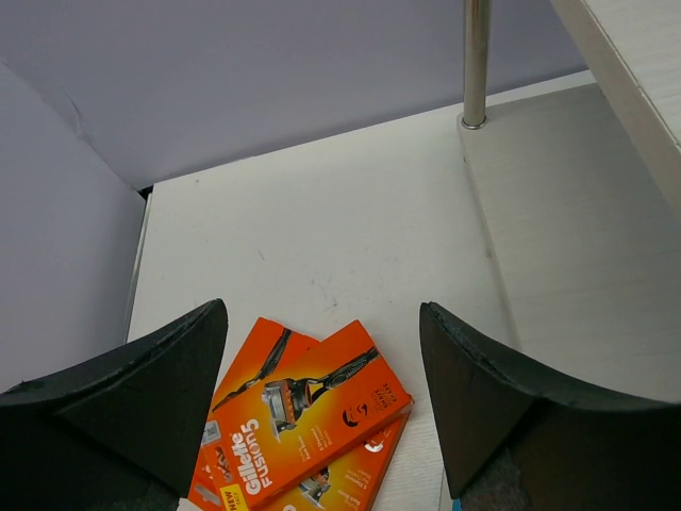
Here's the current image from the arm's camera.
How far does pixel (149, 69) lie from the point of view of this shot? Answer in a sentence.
Pixel (149, 69) has a depth from the camera of 52.5 centimeters.
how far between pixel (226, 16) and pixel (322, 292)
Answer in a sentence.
The Euclidean distance from pixel (226, 16) to pixel (322, 292) measures 34.2 centimeters.
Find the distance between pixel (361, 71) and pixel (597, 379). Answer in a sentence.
The real-world distance between pixel (361, 71) and pixel (597, 379) is approximately 45.2 centimeters.
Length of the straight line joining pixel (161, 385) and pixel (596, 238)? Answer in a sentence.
A straight line from pixel (161, 385) to pixel (596, 238) would be 41.4 centimeters long.
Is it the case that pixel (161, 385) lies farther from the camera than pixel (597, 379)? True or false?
false
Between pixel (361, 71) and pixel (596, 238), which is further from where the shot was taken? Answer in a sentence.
Between pixel (361, 71) and pixel (596, 238), the one that lies farther from the camera is pixel (361, 71).
